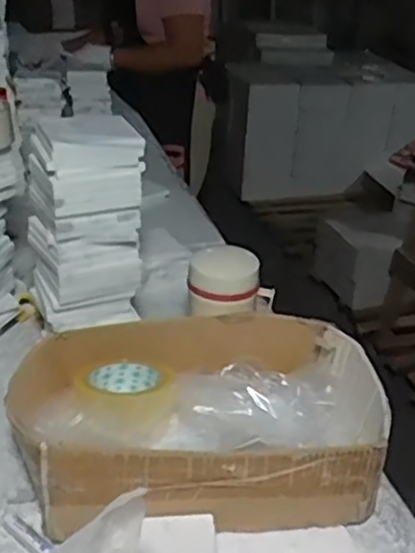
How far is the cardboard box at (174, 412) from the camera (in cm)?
74.6
